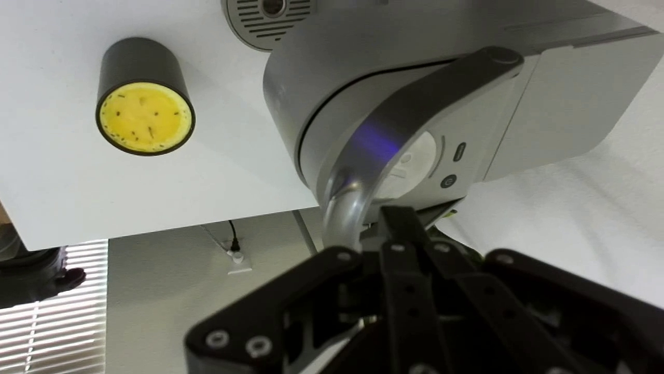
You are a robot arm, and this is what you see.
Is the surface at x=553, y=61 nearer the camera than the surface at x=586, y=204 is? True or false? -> True.
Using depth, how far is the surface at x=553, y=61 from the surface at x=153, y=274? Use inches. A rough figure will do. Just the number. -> 41
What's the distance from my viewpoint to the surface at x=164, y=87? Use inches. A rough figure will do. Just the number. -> 14
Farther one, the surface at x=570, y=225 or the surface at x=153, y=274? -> surface at x=153, y=274
